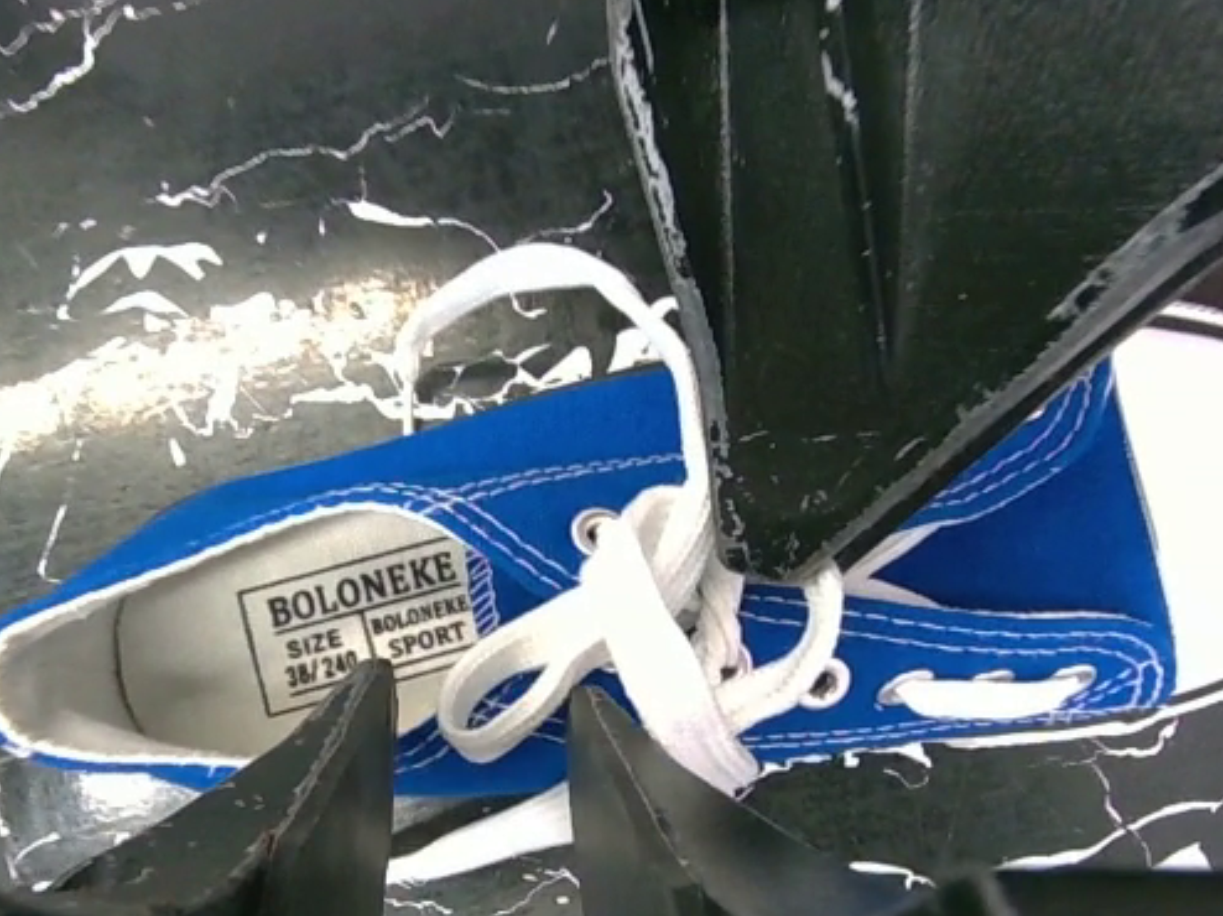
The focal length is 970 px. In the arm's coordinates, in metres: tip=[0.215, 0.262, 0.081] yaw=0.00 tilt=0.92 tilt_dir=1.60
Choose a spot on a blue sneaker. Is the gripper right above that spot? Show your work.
Blue sneaker: pixel (518, 550)
Going straight down, the gripper lands at: (471, 706)
Gap right in the picture ~ 0.008 m
Gap up in the picture ~ 0.023 m
Picture right, in the arm's axes = (cos(yaw), sin(yaw)) = (cos(0.00), sin(0.00)) = (1.000, 0.000)
Picture up, in the arm's axes = (-sin(yaw), cos(yaw)) = (0.000, 1.000)
Move = gap right * picture right + gap up * picture up = 0.008 * (1.000, 0.000) + 0.023 * (0.000, 1.000) = (0.008, 0.023) m
Target = tip + move = (0.215, 0.262) + (0.008, 0.023) = (0.223, 0.285) m
Distance to move = sqrt(0.008**2 + 0.023**2) = 0.024 m
Lined up (within 0.02 m)? 0.024 >= 0.02, so no
